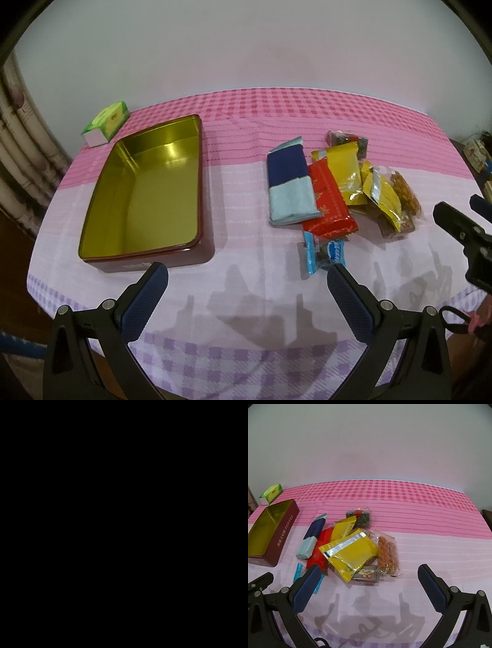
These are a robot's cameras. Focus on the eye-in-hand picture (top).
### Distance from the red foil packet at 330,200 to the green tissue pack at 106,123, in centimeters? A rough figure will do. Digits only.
53

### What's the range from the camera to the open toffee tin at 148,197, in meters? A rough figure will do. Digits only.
0.26

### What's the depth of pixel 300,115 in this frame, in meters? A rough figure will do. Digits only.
0.34

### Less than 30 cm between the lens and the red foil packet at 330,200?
Yes

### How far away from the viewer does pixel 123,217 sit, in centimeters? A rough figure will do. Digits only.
24

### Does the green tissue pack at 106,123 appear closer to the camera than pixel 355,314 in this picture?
No

